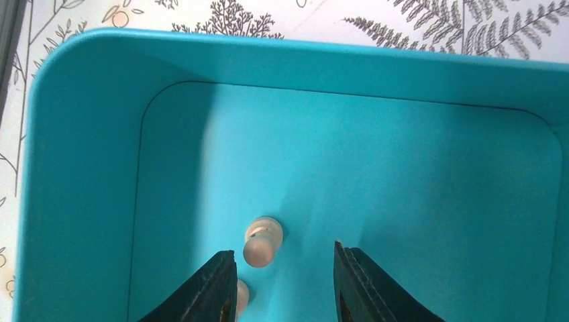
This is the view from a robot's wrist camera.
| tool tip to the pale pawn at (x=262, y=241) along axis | 0.8 centimetres |
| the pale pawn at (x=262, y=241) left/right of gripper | left |
